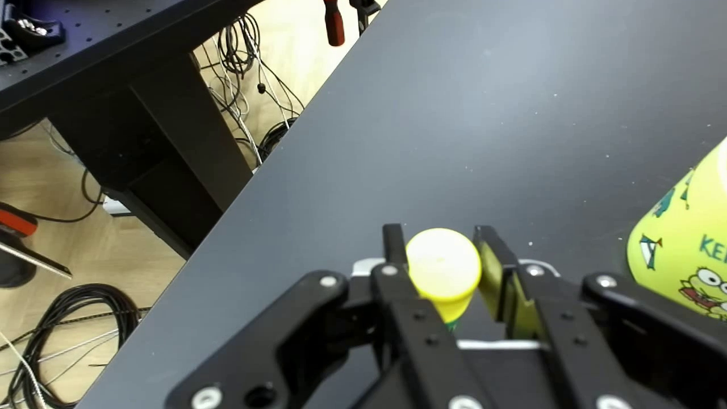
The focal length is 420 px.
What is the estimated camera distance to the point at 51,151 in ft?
4.48

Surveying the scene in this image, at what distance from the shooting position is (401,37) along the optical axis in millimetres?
399

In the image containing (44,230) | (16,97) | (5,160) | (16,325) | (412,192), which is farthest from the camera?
(5,160)

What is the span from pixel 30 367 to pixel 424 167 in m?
1.18

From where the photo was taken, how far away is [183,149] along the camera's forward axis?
60.5cm

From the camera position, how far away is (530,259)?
11.05 inches

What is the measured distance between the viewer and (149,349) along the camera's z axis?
0.868 feet

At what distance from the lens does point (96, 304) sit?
1.09 meters

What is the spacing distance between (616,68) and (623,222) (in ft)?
0.51

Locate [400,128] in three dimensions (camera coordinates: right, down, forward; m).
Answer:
(0.029, -0.065, 0.344)

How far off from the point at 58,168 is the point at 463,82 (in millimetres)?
1433

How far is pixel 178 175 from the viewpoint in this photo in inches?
29.87

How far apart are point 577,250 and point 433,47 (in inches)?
8.82

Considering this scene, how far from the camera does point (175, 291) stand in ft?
0.93

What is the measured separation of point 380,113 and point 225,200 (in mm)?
472

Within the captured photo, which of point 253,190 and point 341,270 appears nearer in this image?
point 341,270

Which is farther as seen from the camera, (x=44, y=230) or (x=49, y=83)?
(x=44, y=230)

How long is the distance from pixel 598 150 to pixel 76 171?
1481 millimetres

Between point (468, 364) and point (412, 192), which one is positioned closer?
point (468, 364)

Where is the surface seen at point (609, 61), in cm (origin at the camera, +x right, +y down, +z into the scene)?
(21.5, -12.9, 36.8)

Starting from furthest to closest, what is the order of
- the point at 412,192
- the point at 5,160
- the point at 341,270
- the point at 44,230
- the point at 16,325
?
the point at 5,160, the point at 44,230, the point at 16,325, the point at 412,192, the point at 341,270

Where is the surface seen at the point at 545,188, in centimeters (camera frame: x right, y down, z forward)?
(13.3, -1.3, 30.7)

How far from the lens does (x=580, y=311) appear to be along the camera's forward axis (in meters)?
0.10
